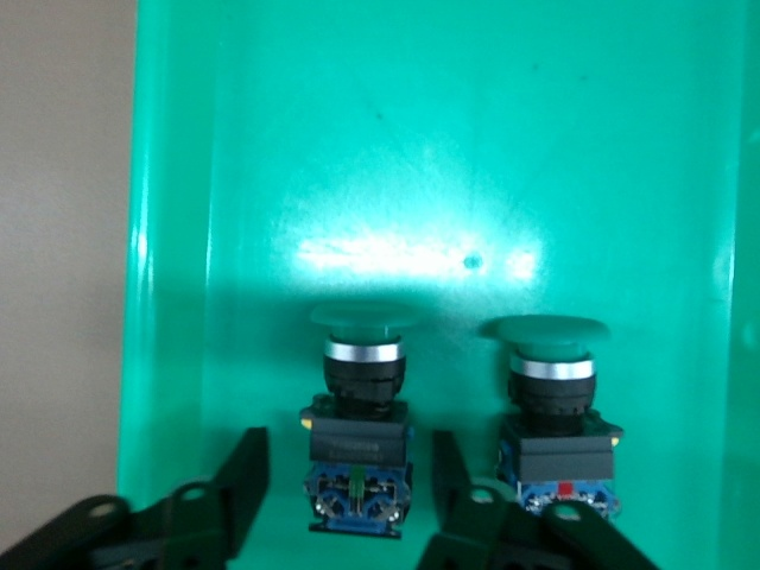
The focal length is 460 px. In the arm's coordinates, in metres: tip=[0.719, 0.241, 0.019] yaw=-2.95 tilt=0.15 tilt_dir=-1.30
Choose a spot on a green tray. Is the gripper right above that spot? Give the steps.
Green tray: pixel (476, 160)
Spot straight below the gripper: (352, 454)
Error right in the picture ≈ 0.050 m
Error up in the picture ≈ 0.111 m
Picture right, in the arm's axes = (cos(yaw), sin(yaw)) = (cos(-2.95), sin(-2.95)) = (-0.982, -0.190)
Picture up, in the arm's axes = (-sin(yaw), cos(yaw)) = (0.190, -0.982)
Move = error right × picture right + error up × picture up = 0.050 × (-0.982, -0.190) + 0.111 × (0.190, -0.982) = (-0.028, -0.119) m
New position = tip + move = (0.719, 0.241) + (-0.028, -0.119) = (0.691, 0.122) m
Distance to move = √((-0.028)² + (-0.119)²) = 0.122 m
Lined up (within 0.02 m)? 0.122 ≥ 0.02, so no
